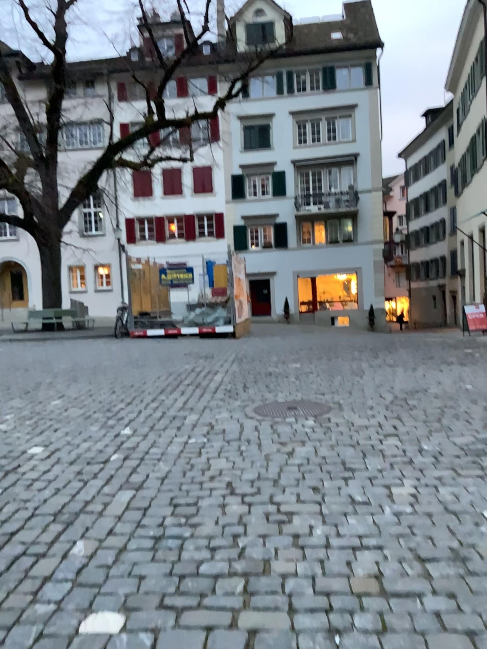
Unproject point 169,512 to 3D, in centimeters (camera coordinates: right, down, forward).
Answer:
(-42, 112, 312)

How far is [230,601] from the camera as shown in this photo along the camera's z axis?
7.25 ft

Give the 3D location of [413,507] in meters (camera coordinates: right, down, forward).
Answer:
(0.97, 1.07, 3.07)

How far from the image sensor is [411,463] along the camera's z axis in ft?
12.3

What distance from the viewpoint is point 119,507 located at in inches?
126

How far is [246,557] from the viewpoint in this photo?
2576mm

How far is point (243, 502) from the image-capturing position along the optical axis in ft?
10.6

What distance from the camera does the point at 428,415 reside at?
490 cm

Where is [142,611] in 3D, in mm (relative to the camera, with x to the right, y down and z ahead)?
(-399, 1167, 2156)

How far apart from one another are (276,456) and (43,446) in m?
1.92

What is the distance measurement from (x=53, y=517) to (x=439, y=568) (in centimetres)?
207

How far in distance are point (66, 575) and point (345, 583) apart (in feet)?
4.12

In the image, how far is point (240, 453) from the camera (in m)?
4.14

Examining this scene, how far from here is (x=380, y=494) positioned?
3262mm

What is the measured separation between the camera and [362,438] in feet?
14.3
